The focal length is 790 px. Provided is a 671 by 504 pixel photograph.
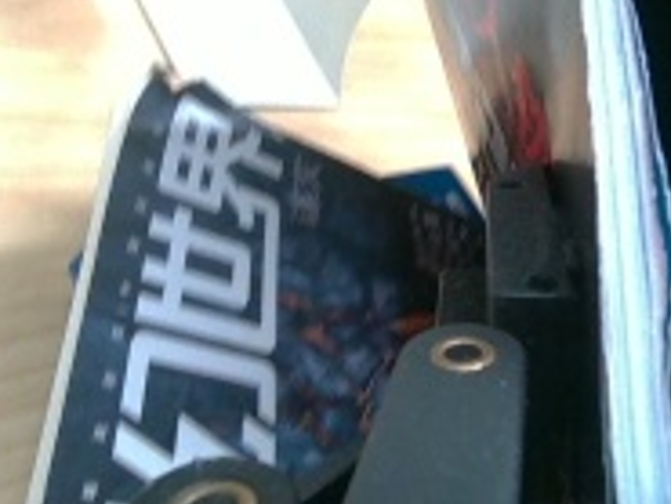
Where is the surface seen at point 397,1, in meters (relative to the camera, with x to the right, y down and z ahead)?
(0.040, -0.164, 0.506)

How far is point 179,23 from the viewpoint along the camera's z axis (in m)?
0.369

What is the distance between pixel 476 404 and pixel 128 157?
0.196 metres

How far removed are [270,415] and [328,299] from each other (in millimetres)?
50

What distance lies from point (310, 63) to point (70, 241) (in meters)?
0.173

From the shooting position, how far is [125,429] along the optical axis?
199 mm

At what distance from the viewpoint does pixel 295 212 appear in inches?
10.70

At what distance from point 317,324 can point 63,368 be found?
0.243 feet

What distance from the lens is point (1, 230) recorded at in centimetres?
27.3

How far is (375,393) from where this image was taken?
24.6cm

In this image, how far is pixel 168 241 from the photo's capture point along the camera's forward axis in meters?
0.235

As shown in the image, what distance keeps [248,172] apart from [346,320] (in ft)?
0.195

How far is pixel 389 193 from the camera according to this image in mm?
306

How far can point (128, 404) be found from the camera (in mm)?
203

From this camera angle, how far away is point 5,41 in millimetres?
313

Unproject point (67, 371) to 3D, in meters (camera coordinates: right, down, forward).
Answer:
(-0.061, 0.027, 0.202)

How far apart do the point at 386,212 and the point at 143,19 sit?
148 mm

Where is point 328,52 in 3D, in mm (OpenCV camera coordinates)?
(-3, -102, 404)
